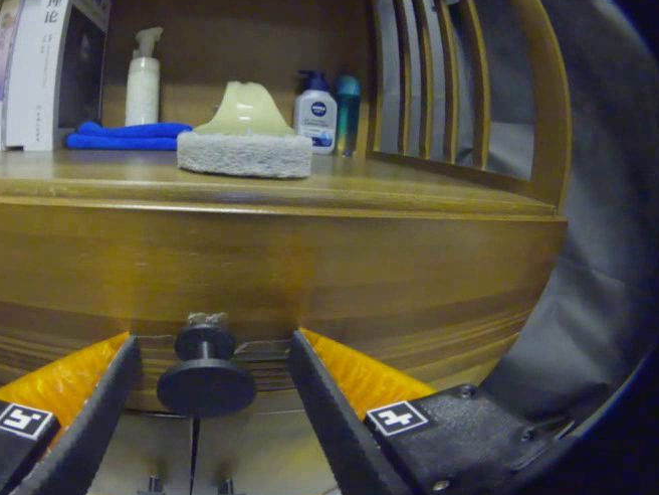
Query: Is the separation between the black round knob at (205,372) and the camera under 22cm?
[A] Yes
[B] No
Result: [A]
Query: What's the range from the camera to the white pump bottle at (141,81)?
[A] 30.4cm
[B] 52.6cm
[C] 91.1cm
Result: [A]
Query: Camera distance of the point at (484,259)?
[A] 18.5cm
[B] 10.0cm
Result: [A]
